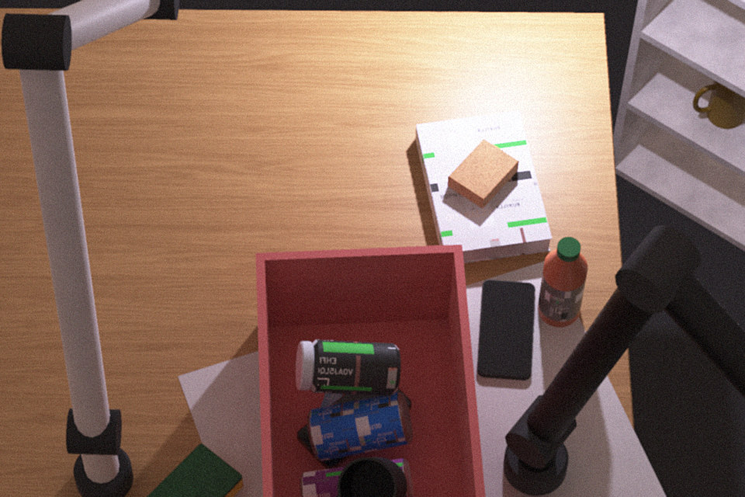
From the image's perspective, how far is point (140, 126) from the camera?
294.1cm

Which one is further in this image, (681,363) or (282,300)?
(681,363)

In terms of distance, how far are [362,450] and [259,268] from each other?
260mm

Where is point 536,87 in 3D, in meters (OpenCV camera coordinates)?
(0.234, -0.229, 2.985)

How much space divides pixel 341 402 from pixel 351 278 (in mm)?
162

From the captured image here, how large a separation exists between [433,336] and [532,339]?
131 millimetres

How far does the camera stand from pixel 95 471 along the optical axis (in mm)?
2581

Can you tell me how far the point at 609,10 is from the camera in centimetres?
416.2

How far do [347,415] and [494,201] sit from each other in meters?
0.412

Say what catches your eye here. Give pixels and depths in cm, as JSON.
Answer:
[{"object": "phone", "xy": [506, 330], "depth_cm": 276.0}, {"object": "can", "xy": [359, 426], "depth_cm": 259.4}]

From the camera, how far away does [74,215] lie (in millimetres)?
2218

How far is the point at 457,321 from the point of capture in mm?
2623

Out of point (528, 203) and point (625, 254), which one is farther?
point (625, 254)

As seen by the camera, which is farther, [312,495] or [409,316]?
[409,316]

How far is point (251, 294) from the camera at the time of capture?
2796 millimetres

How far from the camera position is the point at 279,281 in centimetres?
266.9

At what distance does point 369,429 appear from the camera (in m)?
2.592

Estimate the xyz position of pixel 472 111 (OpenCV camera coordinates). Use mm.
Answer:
(141, -194, 2961)
